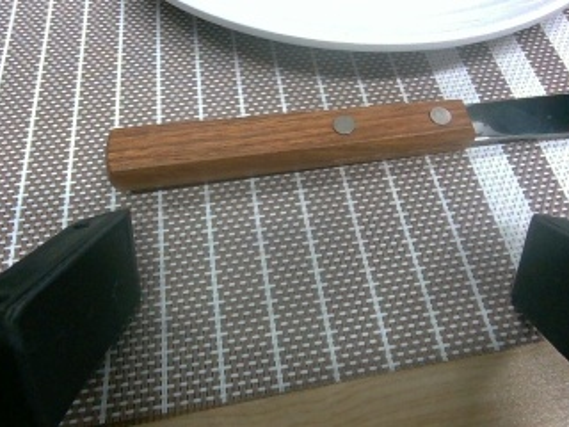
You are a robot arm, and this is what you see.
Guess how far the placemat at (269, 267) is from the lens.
Approximately 9.6 cm.

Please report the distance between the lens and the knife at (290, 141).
Approximately 9.8 cm.

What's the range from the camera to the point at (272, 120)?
Approximately 10.0 cm.

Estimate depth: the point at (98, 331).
Approximately 6.9 cm.

